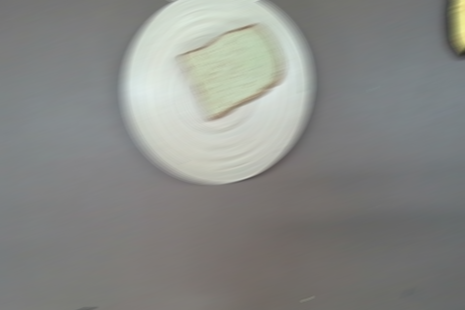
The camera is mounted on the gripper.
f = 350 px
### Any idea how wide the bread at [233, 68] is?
5.5 in

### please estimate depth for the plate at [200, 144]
24.0 in

